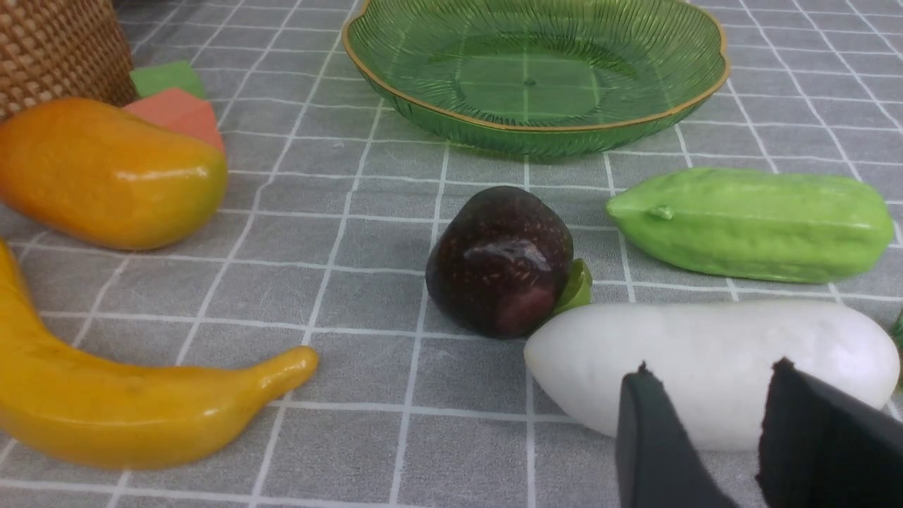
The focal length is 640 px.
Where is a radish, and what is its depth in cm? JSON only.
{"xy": [710, 346], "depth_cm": 20.9}
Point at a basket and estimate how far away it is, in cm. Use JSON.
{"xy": [64, 44], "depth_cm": 34.9}
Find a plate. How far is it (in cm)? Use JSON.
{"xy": [547, 78], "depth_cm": 44.9}
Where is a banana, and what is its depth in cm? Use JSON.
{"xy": [108, 415], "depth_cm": 21.2}
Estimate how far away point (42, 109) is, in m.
0.298
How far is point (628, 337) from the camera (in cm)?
21.4
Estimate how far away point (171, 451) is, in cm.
21.8
